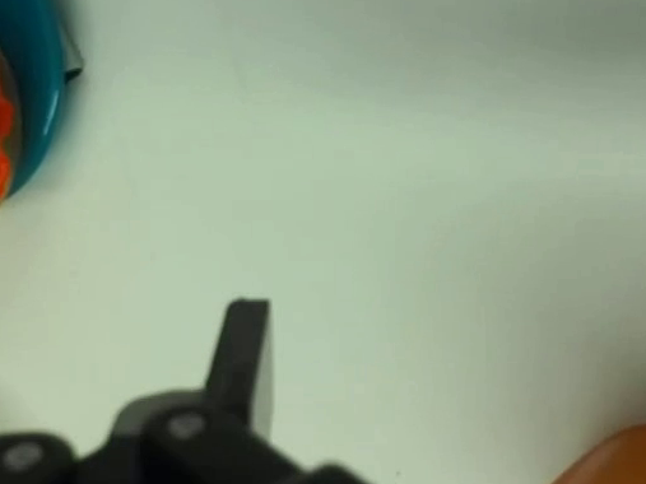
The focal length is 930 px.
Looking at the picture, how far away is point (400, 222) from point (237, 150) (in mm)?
50

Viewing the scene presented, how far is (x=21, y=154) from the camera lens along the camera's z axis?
0.271 meters

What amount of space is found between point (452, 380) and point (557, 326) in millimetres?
32

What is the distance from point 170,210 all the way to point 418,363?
0.083 m

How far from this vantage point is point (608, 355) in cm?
22.5

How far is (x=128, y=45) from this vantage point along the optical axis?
0.855ft

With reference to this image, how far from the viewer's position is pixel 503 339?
23.5 centimetres

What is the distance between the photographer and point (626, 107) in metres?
0.208

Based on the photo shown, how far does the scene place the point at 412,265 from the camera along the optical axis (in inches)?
9.48

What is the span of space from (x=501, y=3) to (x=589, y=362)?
0.291 ft

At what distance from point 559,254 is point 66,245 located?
15.1 cm

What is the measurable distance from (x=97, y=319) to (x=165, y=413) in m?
0.181

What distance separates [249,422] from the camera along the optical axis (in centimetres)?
12.5

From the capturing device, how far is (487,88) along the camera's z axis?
0.220m

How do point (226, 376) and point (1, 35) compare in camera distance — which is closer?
point (226, 376)

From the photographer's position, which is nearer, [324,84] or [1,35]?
[324,84]

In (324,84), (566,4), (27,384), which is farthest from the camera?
(27,384)

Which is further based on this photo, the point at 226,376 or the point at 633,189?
the point at 633,189

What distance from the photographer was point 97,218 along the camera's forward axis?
0.923 feet

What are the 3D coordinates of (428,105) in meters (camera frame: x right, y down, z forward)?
(0.026, -0.034, 0.227)

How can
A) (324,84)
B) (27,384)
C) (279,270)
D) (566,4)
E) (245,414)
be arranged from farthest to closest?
(27,384), (279,270), (324,84), (566,4), (245,414)

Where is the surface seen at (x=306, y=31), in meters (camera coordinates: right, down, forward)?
(-0.004, -0.054, 0.236)

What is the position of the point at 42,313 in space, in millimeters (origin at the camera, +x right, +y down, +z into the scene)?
(-89, 23, 301)
